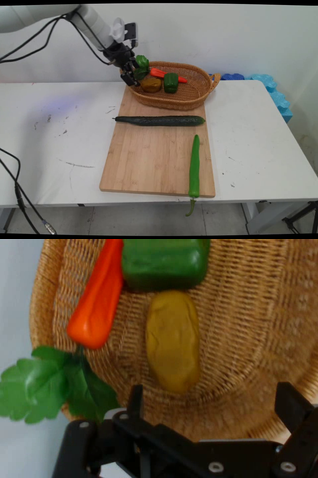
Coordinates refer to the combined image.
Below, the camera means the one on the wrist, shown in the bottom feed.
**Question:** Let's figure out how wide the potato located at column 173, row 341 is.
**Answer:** 4.7 cm

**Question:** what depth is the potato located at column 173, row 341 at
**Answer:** 26.1 cm

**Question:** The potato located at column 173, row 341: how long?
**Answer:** 9.1 cm

